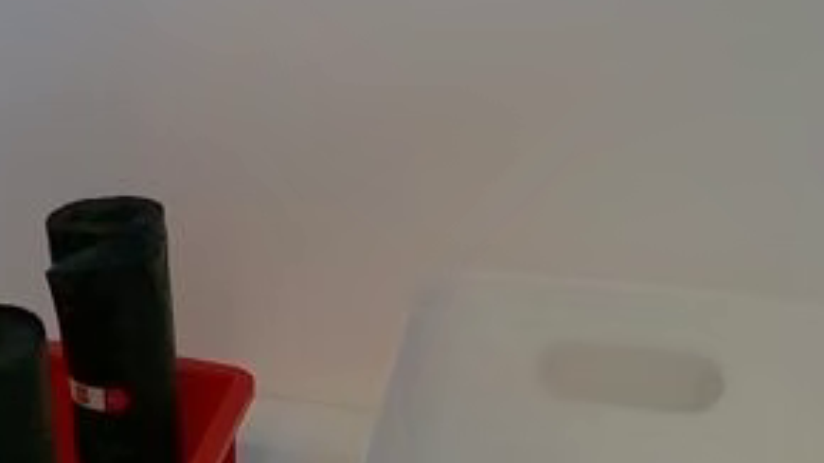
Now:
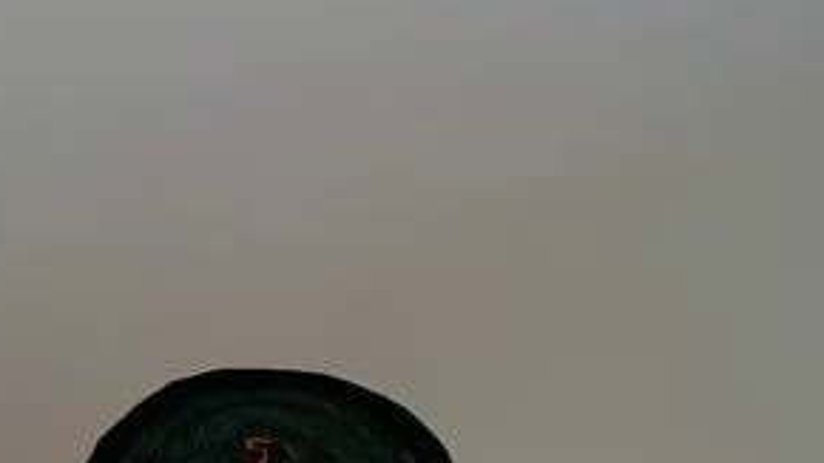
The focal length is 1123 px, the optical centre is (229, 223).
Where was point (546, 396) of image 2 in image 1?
[724, 133]
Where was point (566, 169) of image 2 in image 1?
out of view
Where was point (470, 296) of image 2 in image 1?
[658, 40]
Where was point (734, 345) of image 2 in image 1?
out of view
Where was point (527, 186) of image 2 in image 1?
out of view
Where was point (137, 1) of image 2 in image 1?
out of view
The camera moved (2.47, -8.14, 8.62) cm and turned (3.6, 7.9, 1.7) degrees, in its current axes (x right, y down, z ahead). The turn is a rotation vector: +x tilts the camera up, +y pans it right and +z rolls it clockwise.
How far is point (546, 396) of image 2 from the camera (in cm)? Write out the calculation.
Same point in image 1: (724, 133)
Lens distortion: small
With the camera's turn undone = (724, 133) rotated by (-3.6, -7.9, -1.7) degrees = (546, 195)
Shift in y = 195 - 396 = -201 px
Pixels from centre = 195 - 223 = -28 px
Depth = (focal length · move down - pixels from centre · move ahead) / shift = (1123 · (-8.14) - (-28) · 8.62) / (-201) = (-9141.22 - (-241.36)) / (-201) = -8899.86 / (-201) = 44.3 cm
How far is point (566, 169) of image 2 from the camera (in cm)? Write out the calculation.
Same point in image 1: out of view, so can't triangulate
Depth by eye ≈ 40.8 cm
